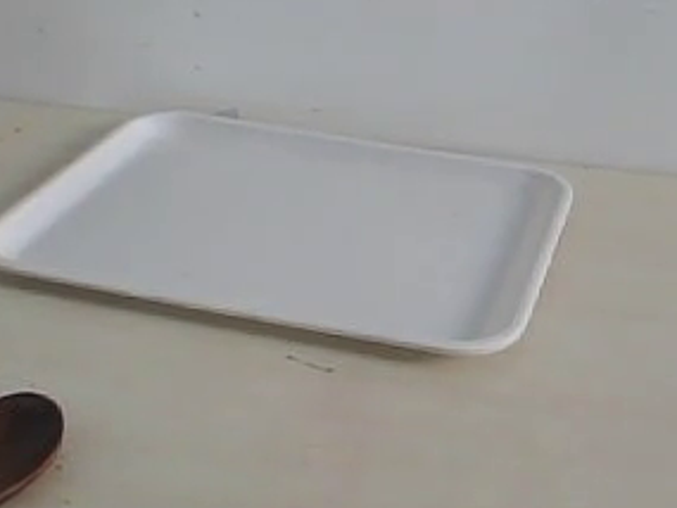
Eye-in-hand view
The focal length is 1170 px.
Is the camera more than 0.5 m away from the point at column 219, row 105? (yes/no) Yes.
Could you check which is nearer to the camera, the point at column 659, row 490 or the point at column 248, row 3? point at column 659, row 490
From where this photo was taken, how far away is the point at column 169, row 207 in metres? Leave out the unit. 0.615
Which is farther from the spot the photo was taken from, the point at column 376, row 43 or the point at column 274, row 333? point at column 376, row 43
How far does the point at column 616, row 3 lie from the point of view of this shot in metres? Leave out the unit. 0.610
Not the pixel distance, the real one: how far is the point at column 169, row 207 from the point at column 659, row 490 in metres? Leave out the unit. 0.303
